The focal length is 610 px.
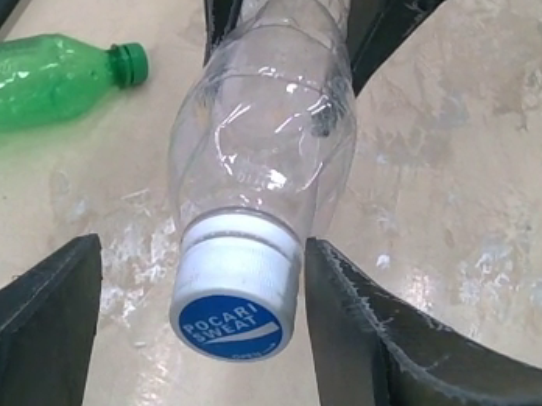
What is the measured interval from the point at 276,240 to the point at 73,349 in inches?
2.04

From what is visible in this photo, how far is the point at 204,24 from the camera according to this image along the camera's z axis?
1.570 ft

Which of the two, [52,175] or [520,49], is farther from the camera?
[520,49]

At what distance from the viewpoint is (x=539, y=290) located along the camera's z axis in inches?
15.88

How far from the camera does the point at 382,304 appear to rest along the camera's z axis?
0.105 metres

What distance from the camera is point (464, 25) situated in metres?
0.503

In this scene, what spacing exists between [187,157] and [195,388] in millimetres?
222

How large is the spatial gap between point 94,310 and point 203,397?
22.9 centimetres

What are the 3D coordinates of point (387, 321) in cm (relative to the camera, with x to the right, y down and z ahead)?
(1.8, 1.8, 9.6)

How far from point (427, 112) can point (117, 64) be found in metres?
0.232

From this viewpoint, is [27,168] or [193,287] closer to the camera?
[193,287]

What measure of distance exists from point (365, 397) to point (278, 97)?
0.318 ft

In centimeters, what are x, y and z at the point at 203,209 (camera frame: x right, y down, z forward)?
(-1.8, 0.1, 15.6)

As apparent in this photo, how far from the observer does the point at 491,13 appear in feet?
1.679

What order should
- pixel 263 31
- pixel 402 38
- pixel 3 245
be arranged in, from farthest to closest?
pixel 3 245 > pixel 402 38 > pixel 263 31

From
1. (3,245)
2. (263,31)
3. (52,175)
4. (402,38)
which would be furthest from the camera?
(52,175)

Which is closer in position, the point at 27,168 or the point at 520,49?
the point at 27,168

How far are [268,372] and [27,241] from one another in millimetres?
173

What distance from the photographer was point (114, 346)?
36.3cm

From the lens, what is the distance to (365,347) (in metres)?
0.089

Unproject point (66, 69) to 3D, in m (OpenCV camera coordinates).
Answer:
(-0.137, -0.089, 0.392)

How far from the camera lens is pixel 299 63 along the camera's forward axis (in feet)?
0.575

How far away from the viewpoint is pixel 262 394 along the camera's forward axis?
35.9 centimetres
